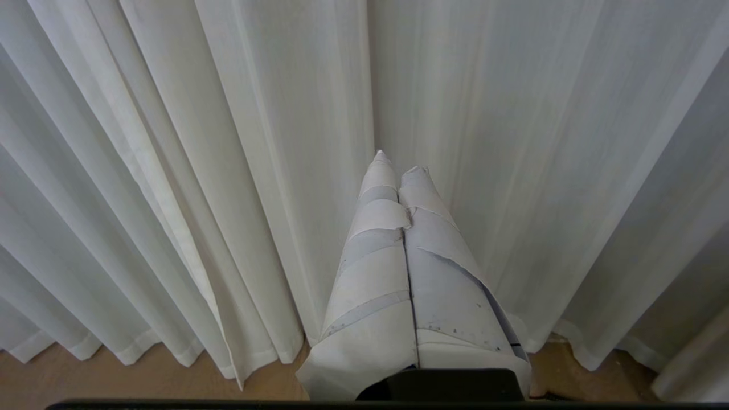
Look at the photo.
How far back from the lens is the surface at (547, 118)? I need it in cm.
It's 62.0 cm away.
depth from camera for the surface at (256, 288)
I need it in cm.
Maybe 96.6 cm.
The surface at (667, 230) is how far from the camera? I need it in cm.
It's about 80.8 cm away.
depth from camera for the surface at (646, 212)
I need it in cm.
I'd say 82.6 cm.
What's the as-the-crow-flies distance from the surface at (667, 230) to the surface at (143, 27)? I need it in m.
Just about 1.069 m.
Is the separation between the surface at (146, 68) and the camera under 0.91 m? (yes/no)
Yes
